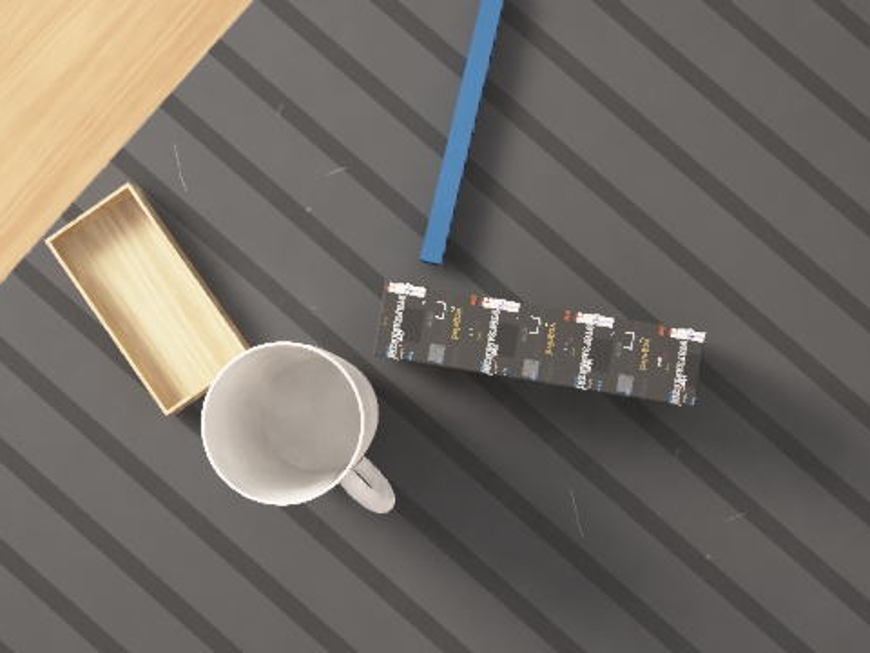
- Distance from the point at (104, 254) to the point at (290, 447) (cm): 17.0
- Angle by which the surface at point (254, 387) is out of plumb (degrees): 4
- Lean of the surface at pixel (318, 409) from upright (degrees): 90
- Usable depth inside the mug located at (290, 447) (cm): 10.2
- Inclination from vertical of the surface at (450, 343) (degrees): 90
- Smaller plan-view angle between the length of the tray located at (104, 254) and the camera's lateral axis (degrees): 55
